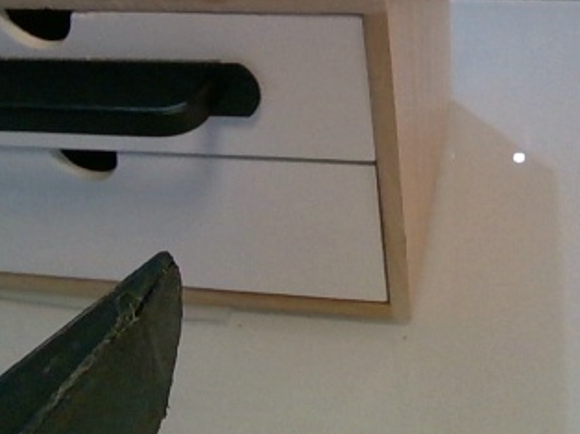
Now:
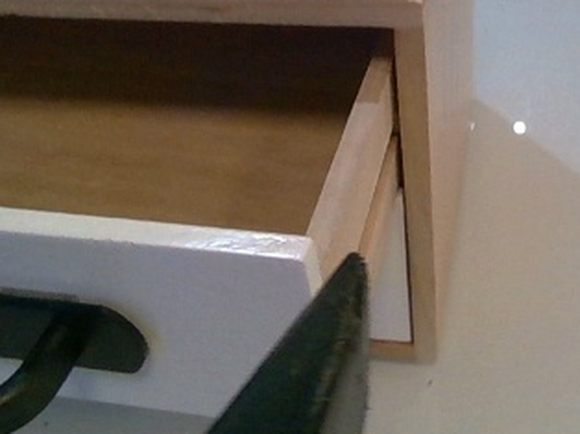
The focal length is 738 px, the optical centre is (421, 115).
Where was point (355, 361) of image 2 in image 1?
on the gripper
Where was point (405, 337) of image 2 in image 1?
[380, 296]
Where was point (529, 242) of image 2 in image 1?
[498, 224]
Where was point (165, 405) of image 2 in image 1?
hidden
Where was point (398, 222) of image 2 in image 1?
[372, 187]
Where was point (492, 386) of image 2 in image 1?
[460, 342]
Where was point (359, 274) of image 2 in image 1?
on the gripper
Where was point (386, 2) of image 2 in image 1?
out of view
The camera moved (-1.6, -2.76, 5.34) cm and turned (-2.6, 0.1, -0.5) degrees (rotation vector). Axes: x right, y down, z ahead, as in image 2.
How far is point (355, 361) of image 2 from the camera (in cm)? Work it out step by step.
Match in image 1: it moves with the camera, so can't triangulate
Estimated depth ~ 8.3 cm
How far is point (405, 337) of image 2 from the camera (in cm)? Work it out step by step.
Match in image 1: (380, 296)
Lens distortion: small
Without the rotation = (380, 296) rotated by (2.6, -0.1, 0.5) degrees = (378, 261)
Shift in y = 261 - 337 = -76 px
Pixels from centre = 261 - 115 = 146 px
Depth = (focal length * move down - pixels from centre * move ahead) / shift = (738 * (-2.76) - 146 * 5.34) / (-76) = (-2036.88 - 779.64) / (-76) = -2816.52 / (-76) = 37.1 cm
